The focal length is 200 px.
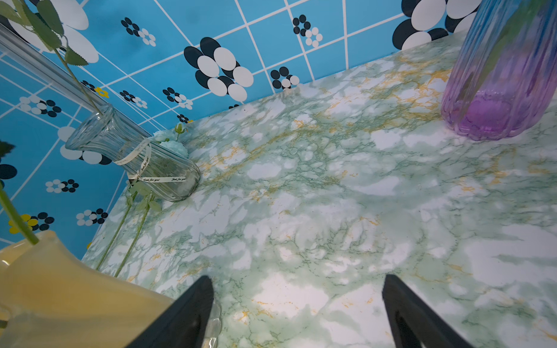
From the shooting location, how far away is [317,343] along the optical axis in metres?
0.237

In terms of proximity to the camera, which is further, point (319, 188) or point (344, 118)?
point (344, 118)

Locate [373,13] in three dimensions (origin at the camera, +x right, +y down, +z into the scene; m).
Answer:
(0.190, -0.300, 0.385)

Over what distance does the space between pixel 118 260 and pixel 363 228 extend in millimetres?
543

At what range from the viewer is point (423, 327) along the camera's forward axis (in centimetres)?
6.4

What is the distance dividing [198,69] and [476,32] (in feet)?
1.854

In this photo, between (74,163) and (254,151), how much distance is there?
59.8 cm

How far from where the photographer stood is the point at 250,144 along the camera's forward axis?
493 mm

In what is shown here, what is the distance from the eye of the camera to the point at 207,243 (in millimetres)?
393

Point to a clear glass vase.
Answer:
(133, 161)

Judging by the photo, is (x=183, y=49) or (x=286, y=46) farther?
(x=183, y=49)

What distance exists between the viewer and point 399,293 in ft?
0.257

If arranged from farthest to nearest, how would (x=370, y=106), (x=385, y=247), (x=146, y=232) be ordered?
(x=146, y=232) → (x=370, y=106) → (x=385, y=247)

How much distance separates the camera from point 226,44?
48.8 centimetres

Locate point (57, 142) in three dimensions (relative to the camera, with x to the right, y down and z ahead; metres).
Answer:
(-0.643, -0.086, 0.634)

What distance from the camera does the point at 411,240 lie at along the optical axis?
0.243 m

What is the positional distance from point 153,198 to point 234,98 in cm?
33.8

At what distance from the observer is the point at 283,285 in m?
0.289
